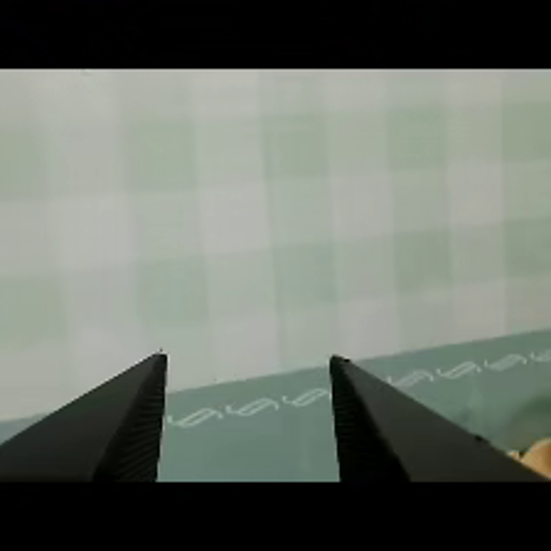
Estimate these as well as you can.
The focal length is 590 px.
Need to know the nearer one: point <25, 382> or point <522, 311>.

point <25, 382>

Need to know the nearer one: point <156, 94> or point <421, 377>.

point <156, 94>

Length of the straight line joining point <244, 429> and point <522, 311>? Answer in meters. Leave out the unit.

0.202

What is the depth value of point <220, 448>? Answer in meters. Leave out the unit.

0.352

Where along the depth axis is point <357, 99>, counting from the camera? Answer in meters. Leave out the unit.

0.346

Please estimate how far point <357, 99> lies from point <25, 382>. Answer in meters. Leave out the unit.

0.246

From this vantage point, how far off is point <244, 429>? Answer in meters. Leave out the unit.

0.354

